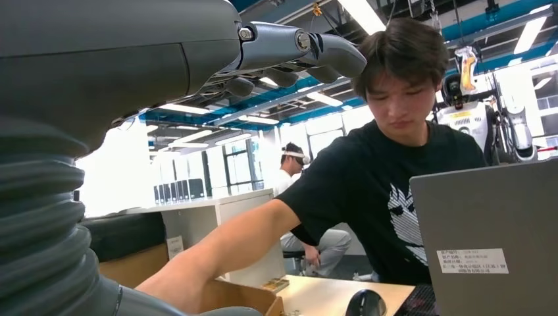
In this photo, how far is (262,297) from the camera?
361 millimetres
